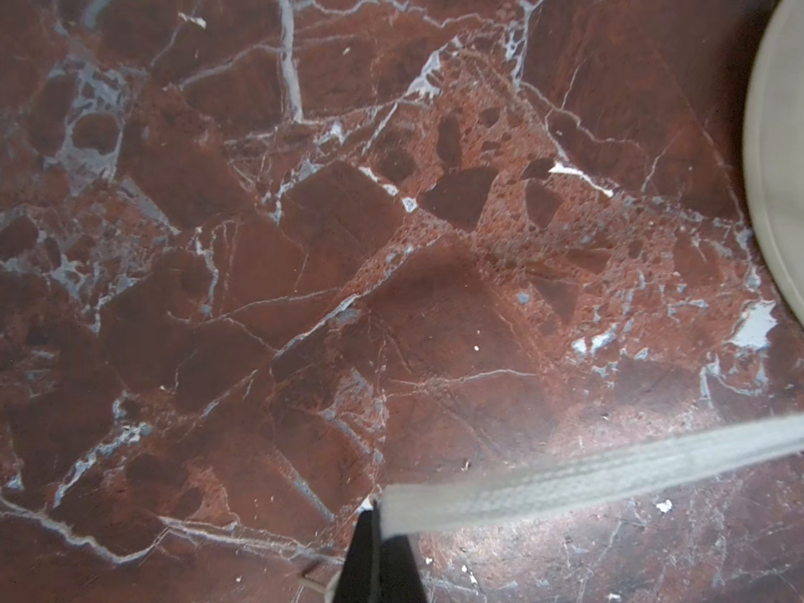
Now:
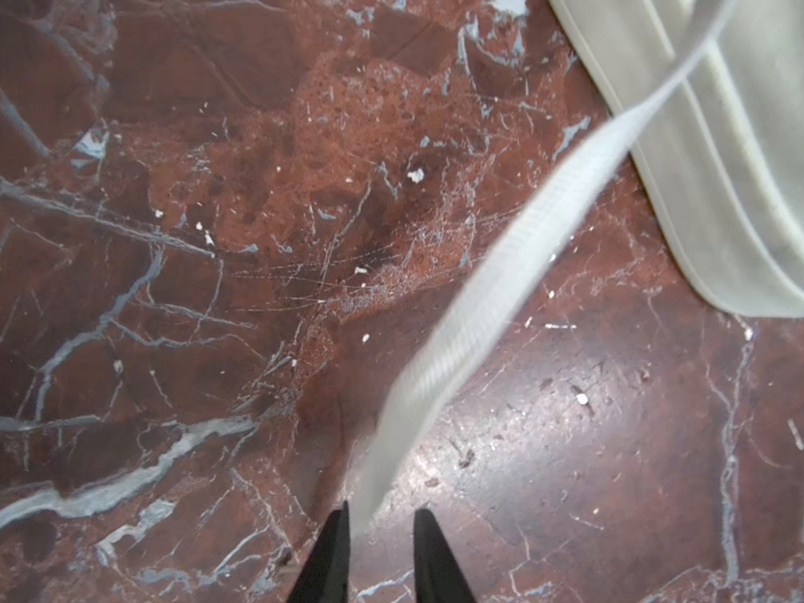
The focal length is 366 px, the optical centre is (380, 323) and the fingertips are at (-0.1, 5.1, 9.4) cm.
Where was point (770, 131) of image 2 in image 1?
out of view
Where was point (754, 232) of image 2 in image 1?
out of view
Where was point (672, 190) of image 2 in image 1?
out of view
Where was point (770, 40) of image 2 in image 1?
out of view
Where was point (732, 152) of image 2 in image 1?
out of view
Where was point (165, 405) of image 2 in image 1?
out of view
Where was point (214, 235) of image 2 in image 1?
[478, 576]
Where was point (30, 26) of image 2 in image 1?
[317, 416]
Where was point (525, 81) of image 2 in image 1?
[770, 407]
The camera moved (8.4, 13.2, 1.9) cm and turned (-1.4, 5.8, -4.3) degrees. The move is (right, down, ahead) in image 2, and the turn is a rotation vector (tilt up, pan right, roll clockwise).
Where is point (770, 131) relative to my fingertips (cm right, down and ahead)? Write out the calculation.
Same point in image 1: out of view, so can't triangulate
Depth ≈ 11.0 cm
Right of the camera ≈ 11.8 cm
Down from the camera ≈ -5.4 cm
Offset = (right, down, depth) − fingertips = (11.8, -5.4, 11.0) − (-0.1, 5.1, 9.4) = (11.9, -10.5, 1.6) cm
Is that point where the fingertips would close? no
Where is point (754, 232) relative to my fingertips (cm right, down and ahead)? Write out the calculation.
Same point in image 1: out of view, so can't triangulate
Depth ≈ 12.5 cm
Right of the camera ≈ 12.8 cm
Down from the camera ≈ -2.9 cm
Offset = (right, down, depth) − fingertips = (12.8, -2.9, 12.5) − (-0.1, 5.1, 9.4) = (12.9, -8.0, 3.1) cm
Is that point where the fingertips would close? no
